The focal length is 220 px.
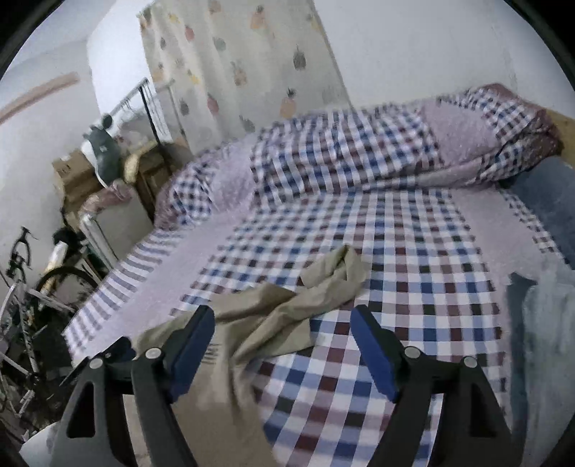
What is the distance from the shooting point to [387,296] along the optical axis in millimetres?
359

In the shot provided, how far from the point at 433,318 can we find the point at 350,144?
0.55 metres

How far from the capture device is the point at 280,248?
22.42 inches

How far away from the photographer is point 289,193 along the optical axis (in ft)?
2.48

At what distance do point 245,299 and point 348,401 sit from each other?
25.2 cm

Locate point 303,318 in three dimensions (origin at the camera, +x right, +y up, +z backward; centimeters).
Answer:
(3.4, -11.8, -36.6)

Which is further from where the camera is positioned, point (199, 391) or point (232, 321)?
point (232, 321)

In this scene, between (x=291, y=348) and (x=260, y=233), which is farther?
(x=260, y=233)

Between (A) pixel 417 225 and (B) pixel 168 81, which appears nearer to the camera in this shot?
(A) pixel 417 225

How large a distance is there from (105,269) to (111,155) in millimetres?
872

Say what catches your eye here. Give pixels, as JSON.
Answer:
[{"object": "bed stand cardboard boxes", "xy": [72, 176]}, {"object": "bicycle", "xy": [49, 300]}]

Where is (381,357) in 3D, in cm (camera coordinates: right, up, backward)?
(4.0, -4.4, -7.6)

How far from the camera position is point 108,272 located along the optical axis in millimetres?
1332

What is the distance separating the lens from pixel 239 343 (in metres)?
0.33

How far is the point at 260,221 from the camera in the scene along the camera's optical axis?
719 mm

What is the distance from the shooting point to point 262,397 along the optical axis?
0.27 meters

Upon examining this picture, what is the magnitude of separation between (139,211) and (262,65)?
3.844ft

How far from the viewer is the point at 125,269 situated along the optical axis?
2.442 ft
